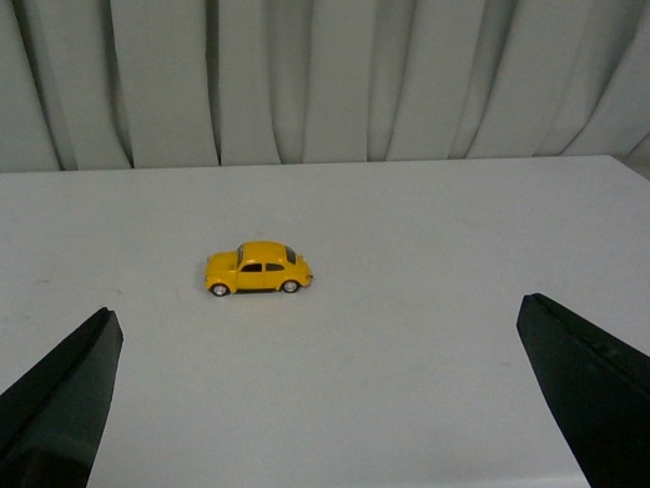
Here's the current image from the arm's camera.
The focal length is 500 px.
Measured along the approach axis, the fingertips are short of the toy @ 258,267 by 29.9 centimeters.
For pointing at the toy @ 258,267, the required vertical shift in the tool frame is down.
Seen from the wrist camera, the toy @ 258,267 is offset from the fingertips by 0.8 centimeters to the left.
